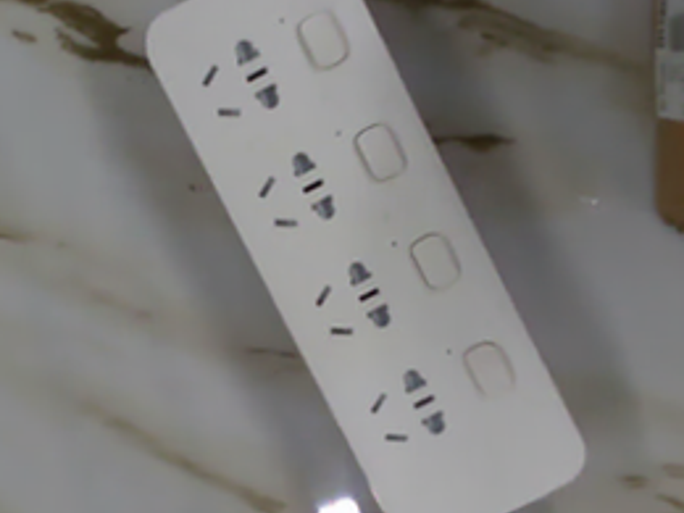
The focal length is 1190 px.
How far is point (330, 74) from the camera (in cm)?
40.2
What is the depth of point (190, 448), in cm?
44.5
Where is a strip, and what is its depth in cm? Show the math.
Position in the image: (366, 240)
Endpoints: (308, 369), (499, 274)
Apparent size = sqrt((499 - 308)^2 + (369 - 274)^2) = 213 px
Physical size: about 7.4 cm
Distance = focal length * physical size / apparent size = 1190 * 7.4 / 213 = 41.3 cm
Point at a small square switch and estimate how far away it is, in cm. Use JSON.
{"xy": [380, 156], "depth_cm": 40.2}
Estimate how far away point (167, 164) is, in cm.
43.4
